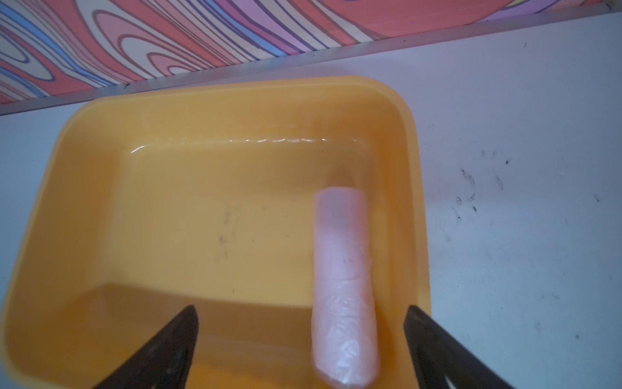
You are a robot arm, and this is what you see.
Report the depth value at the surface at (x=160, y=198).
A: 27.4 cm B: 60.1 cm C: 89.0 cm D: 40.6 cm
A: 27.4 cm
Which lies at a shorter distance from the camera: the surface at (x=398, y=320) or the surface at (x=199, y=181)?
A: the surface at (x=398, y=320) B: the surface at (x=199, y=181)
A: the surface at (x=398, y=320)
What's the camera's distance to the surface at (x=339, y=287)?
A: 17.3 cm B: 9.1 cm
A: 17.3 cm
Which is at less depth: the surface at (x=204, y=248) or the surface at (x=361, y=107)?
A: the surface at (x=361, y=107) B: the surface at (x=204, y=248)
A: the surface at (x=361, y=107)
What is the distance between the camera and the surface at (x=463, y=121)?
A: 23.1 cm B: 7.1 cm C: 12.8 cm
A: 23.1 cm
